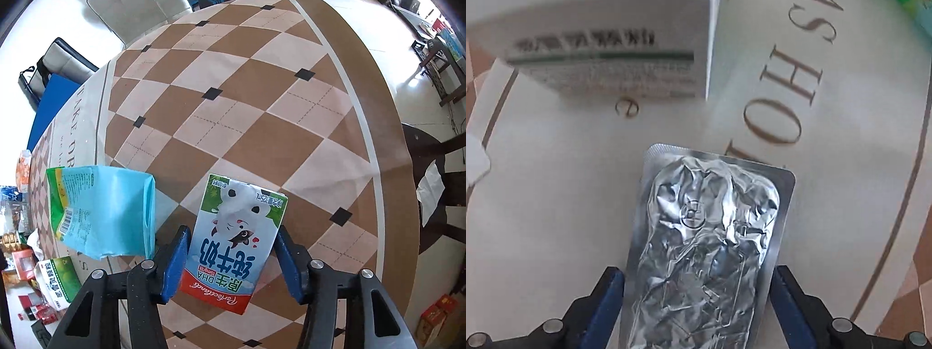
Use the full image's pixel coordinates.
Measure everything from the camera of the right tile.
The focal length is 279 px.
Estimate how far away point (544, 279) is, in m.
0.11
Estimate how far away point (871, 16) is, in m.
0.10
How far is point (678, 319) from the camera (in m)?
0.10
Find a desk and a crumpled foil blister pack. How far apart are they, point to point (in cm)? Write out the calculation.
Desk: pixel (548, 252), depth ≈ 10.6 cm
Crumpled foil blister pack: pixel (707, 268), depth ≈ 9.8 cm
Difference across the image ≈ 6.7 cm
Depth difference = 10.6 - 9.8 = 0.8 cm
Straight-line distance = √(difference across the image² + depth difference²) = √(6.7² + 0.8²) = 6.7 cm
